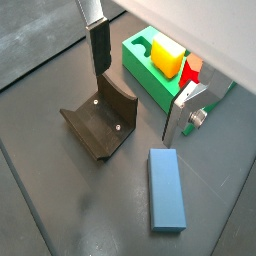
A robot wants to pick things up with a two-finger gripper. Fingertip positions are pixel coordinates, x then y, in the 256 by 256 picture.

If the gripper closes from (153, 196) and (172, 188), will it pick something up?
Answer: No

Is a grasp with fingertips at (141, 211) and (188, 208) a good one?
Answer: Yes

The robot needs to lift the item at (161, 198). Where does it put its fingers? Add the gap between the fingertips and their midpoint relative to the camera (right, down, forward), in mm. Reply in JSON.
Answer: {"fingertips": [[143, 190], [183, 191]], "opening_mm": 71, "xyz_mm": [68, 84, 277]}

